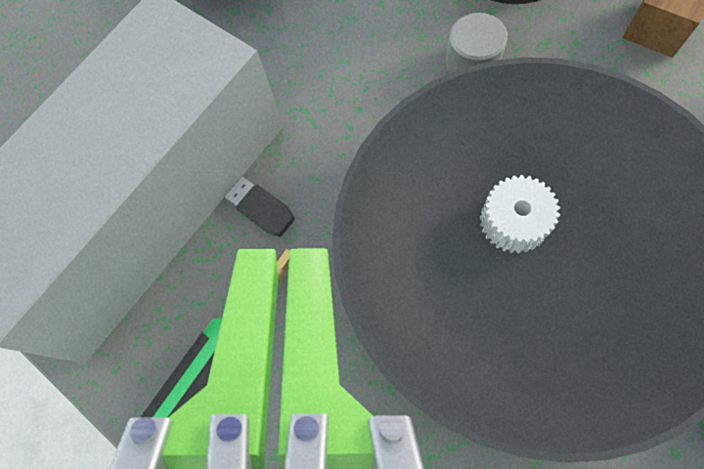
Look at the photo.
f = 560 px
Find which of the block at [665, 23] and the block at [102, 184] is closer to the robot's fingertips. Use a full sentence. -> Of the block at [665, 23] and the block at [102, 184], the one the claw is nearest to is the block at [102, 184].
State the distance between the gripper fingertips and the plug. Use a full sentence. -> The gap between the jaw tips and the plug is about 5.8 inches.
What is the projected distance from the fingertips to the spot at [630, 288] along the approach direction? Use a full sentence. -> Depth-wise, along the approach, the spot at [630, 288] lies in front of the fingers by 2.8 inches.
